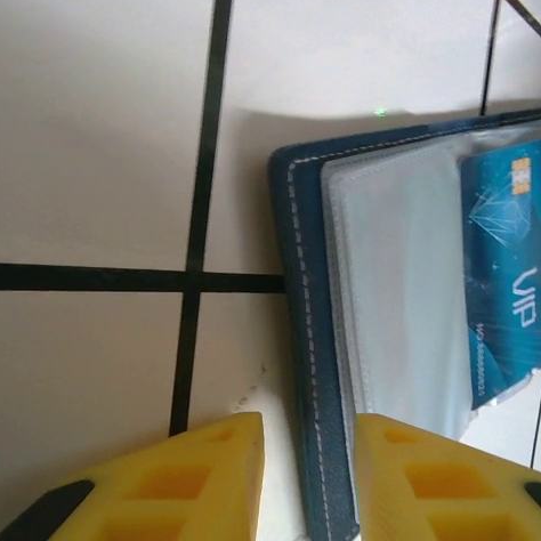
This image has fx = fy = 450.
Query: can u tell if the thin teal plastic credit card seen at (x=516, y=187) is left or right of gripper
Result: right
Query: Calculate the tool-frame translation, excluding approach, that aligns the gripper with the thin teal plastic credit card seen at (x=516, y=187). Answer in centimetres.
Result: right 7 centimetres and up 3 centimetres
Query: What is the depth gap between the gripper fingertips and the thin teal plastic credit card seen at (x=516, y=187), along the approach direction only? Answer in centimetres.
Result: 7 centimetres
